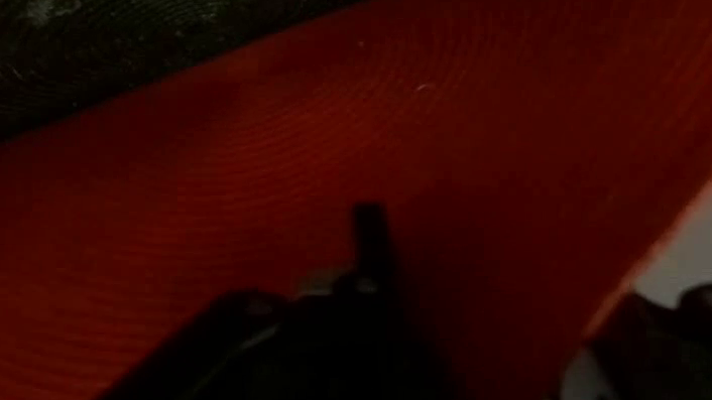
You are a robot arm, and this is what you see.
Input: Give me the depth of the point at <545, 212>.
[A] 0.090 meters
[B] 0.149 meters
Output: B
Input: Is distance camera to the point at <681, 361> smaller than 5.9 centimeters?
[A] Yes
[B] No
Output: B
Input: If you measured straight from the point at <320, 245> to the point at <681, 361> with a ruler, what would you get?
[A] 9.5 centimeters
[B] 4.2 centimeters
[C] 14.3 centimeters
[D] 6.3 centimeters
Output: A
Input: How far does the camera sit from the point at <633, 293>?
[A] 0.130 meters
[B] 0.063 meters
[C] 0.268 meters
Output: A
